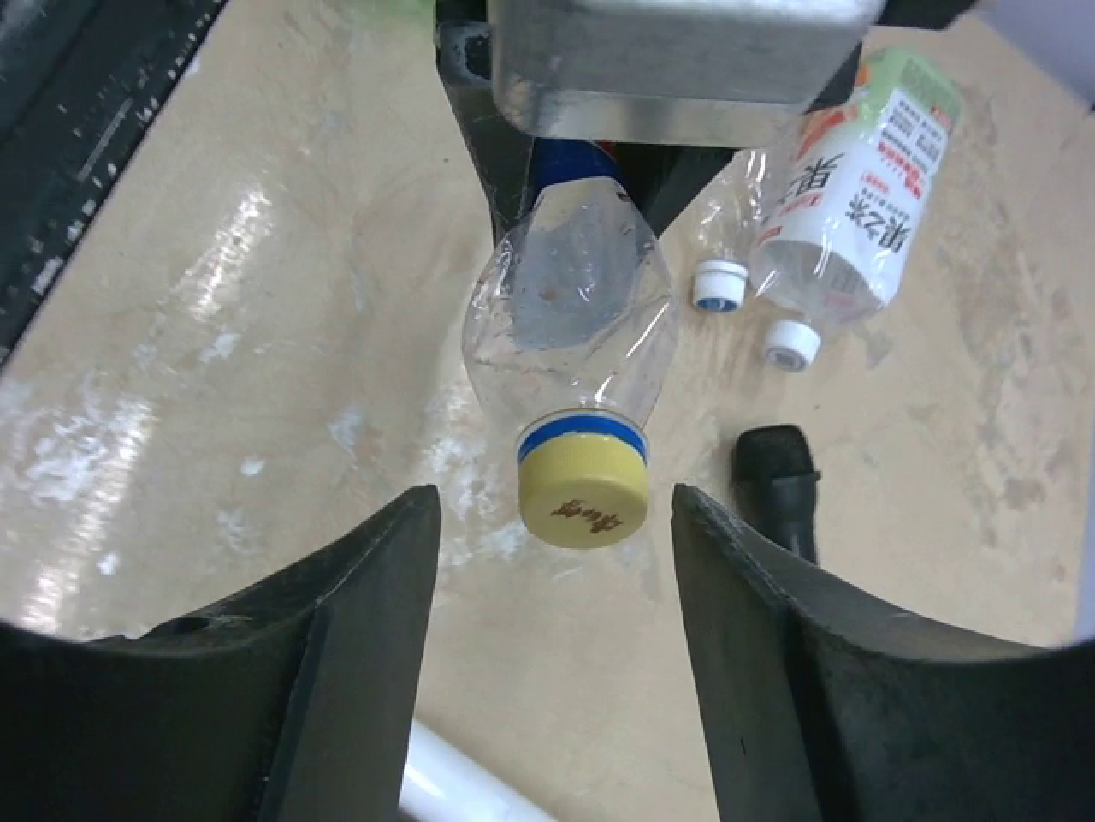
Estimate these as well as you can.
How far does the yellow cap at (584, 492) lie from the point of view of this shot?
approximately 146 mm
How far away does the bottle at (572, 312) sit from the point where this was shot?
approximately 171 mm
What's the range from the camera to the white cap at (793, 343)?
approximately 387 mm
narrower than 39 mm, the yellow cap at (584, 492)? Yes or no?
yes
